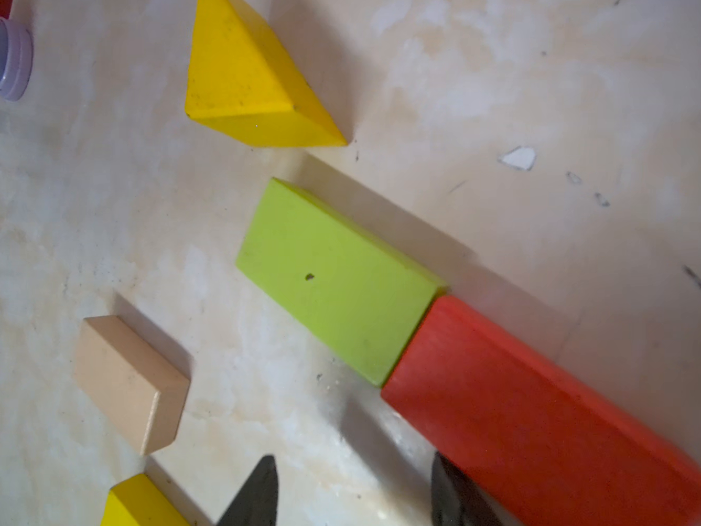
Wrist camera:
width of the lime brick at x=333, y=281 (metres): 0.03
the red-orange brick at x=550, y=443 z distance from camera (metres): 0.07
